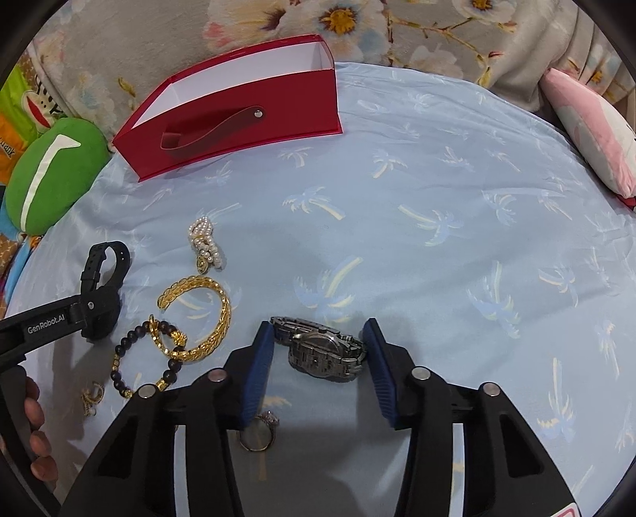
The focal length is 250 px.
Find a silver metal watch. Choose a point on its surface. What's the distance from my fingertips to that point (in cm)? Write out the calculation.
Where the fingertips would meet: at (321, 335), depth ≈ 12.9 cm
Silver metal watch: at (324, 350), depth ≈ 11.0 cm
Forward = object depth - fingertip depth = 11.0 - 12.9 = -1.9 cm
Right of the fingertips ≈ 0.1 cm
Down from the fingertips ≈ 0.2 cm
Straight-line distance = sqrt(forward^2 + right^2 + down^2) = sqrt((-1.9)^2 + 0.1^2 + 0.2^2) = 1.9 cm
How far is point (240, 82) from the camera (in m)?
0.384
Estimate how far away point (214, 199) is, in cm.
22.2
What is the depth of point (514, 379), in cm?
9.4
